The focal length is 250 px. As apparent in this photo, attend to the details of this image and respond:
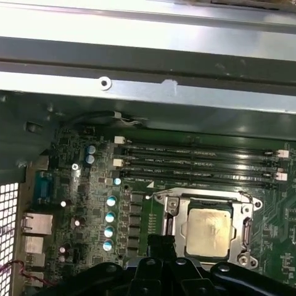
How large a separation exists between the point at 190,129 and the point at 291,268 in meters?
0.166

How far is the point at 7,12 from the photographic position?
0.854 ft

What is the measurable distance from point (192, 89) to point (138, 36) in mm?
207

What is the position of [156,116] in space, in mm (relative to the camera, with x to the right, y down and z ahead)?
(6, -24, 185)

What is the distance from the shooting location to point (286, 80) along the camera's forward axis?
8.6 centimetres

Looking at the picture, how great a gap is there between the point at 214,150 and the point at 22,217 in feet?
0.588

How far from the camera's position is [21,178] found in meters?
0.197

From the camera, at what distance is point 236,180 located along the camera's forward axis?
0.233 metres

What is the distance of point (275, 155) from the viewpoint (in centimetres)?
22.3

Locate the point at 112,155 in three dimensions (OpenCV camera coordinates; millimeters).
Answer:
(-31, 6, 219)

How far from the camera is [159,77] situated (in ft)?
0.282

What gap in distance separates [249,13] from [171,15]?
0.085m

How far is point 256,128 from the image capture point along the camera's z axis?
194 mm

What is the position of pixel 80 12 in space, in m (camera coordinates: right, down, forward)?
(-0.074, -0.147, 0.263)

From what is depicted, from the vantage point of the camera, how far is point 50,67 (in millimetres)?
85

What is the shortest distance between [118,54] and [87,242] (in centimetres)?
19.5

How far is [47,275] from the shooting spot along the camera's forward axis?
22.2cm

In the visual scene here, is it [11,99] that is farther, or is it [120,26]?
[120,26]

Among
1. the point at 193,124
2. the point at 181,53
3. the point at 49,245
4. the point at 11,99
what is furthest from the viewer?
the point at 49,245

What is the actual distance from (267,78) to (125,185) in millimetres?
170

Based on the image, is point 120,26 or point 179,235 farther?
point 120,26

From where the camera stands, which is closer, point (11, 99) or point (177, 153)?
point (11, 99)

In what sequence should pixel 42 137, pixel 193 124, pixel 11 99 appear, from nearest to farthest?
pixel 11 99 < pixel 42 137 < pixel 193 124
